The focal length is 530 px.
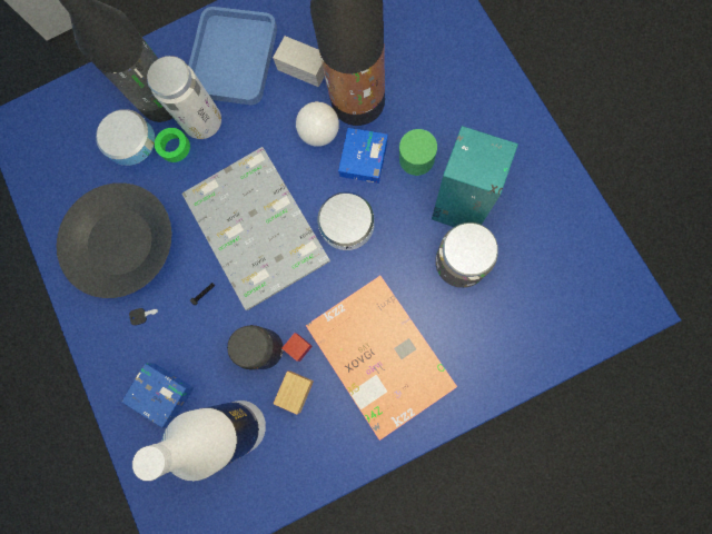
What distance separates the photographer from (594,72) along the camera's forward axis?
59.84 inches

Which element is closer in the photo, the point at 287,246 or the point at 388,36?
the point at 287,246

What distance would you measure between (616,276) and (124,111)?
31.63 inches

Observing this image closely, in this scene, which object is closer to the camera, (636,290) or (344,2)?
(344,2)

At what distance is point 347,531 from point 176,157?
100.5cm

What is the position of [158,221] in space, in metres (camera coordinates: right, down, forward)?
(-0.310, -0.071, 0.836)

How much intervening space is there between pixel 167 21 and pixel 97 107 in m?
0.90

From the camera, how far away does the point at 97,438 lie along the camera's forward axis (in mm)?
1420

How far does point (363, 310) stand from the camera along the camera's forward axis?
789mm

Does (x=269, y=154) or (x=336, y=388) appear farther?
(x=269, y=154)

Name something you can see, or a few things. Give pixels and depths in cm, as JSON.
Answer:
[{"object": "book", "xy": [381, 357], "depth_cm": 77.4}, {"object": "box", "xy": [157, 394], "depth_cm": 76.5}, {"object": "cylinder", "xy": [417, 151], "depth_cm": 79.4}, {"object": "can", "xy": [346, 220], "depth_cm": 79.4}]

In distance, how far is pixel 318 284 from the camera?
2.673 feet

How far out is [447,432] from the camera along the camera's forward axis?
763mm

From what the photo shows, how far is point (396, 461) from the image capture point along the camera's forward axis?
2.493ft

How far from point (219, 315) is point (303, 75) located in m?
0.41

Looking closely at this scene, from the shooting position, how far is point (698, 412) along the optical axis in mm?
1336

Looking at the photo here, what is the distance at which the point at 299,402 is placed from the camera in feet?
2.47

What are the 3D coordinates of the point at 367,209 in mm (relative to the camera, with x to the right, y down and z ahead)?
(17, -86, 795)
